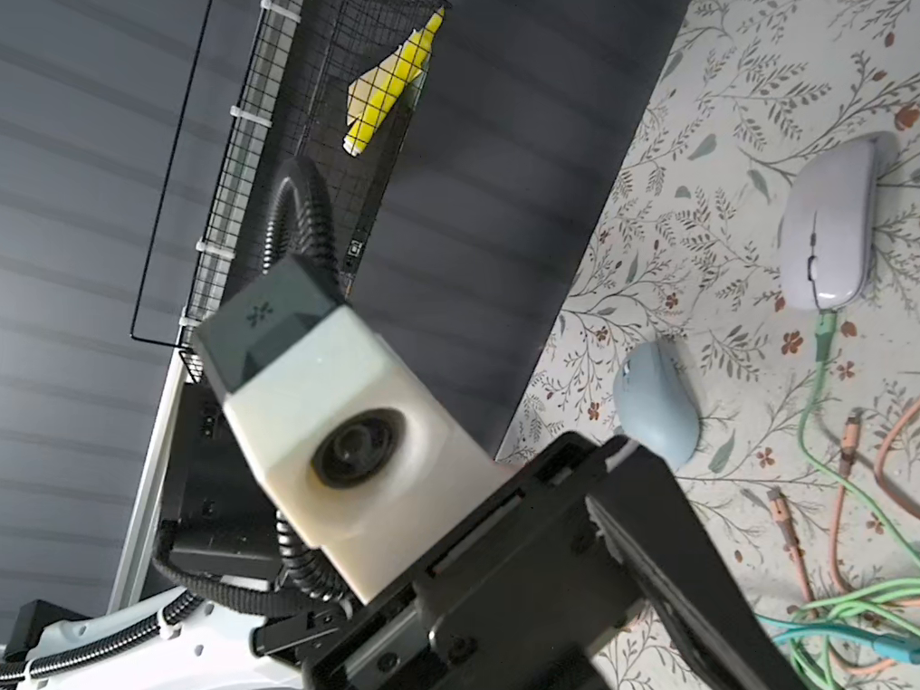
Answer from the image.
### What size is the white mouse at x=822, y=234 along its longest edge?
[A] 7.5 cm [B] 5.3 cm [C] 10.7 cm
C

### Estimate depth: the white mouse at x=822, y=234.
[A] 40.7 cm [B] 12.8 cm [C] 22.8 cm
A

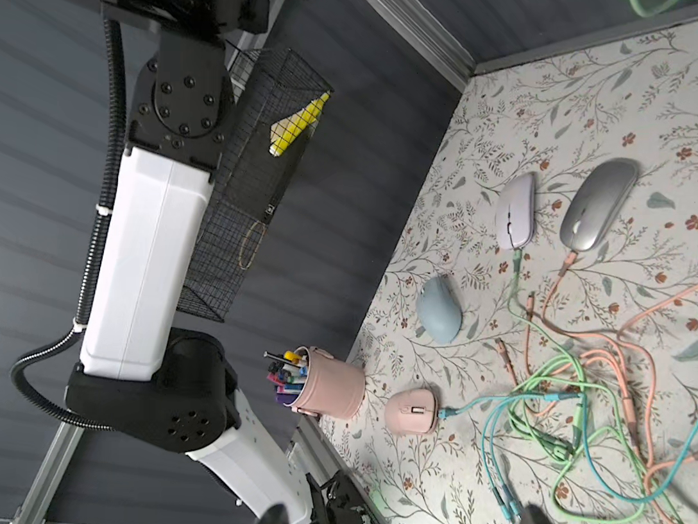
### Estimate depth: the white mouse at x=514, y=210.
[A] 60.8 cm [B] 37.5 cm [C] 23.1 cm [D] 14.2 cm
A

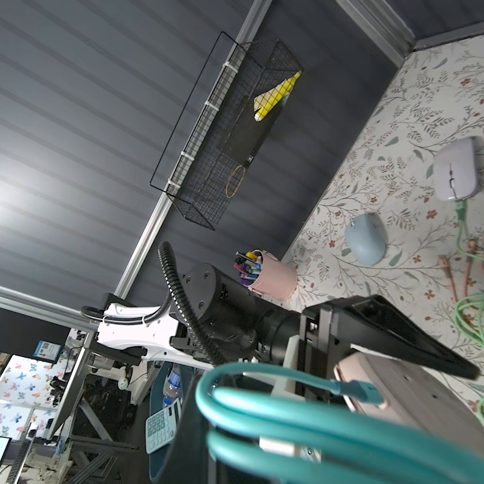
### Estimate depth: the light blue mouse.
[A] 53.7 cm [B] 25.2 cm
A

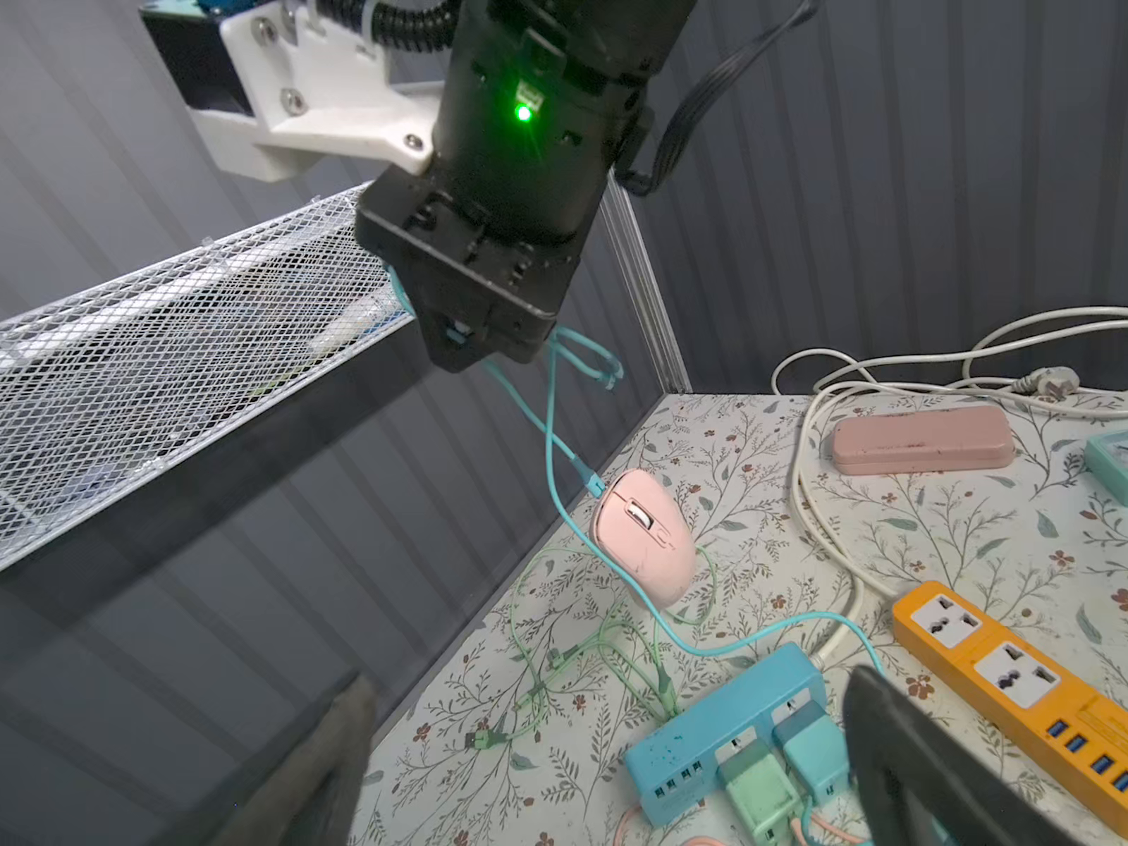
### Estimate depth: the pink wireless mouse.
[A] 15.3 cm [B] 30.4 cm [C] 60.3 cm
B

